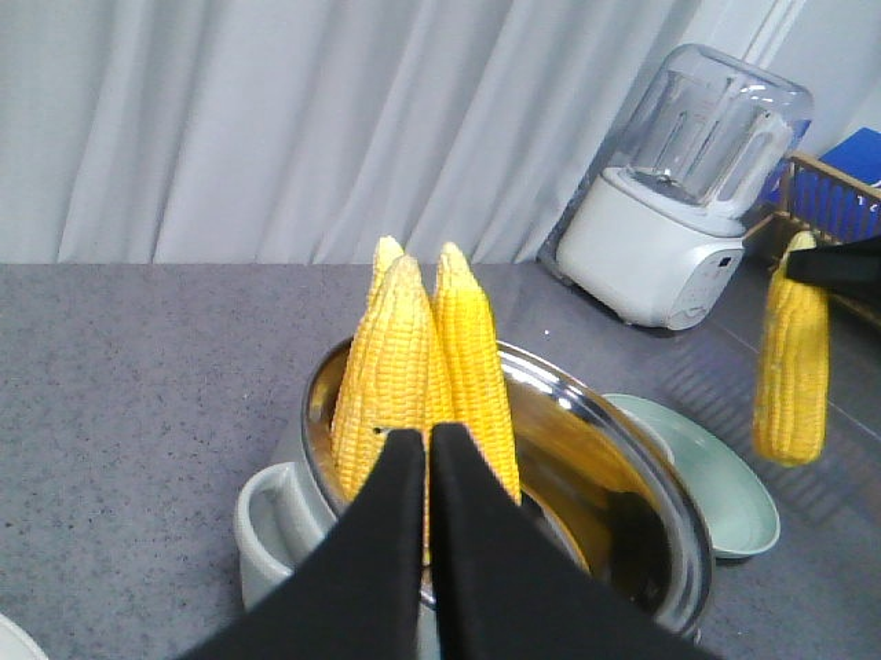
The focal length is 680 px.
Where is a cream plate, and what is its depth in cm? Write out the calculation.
Pixel: (735, 502)
Edges: (658, 404), (762, 552)
Apparent span = √((762 − 658)² + (552 − 404)²) = 181 px
True span ≈ 18.3 cm
Distance = focal length × true span / apparent span = 680 × 18.3 / 181 = 68.8 cm
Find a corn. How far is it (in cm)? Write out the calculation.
Pixel: (793, 358)
Edges: (786, 465), (801, 233)
Apparent span = √((801 − 786)² + (465 − 233)²) = 232 px
True span ≈ 17.1 cm
Distance = focal length × true span / apparent span = 680 × 17.1 / 232 = 50.1 cm
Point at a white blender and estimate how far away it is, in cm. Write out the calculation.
Pixel: (653, 246)
Edges: (616, 311), (753, 67)
Apparent span = √((753 − 616)² + (311 − 67)²) = 280 px
True span ≈ 35.5 cm
Distance = focal length × true span / apparent span = 680 × 35.5 / 280 = 86.2 cm
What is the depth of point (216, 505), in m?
0.466
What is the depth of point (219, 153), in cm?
62.8
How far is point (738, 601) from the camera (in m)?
0.571
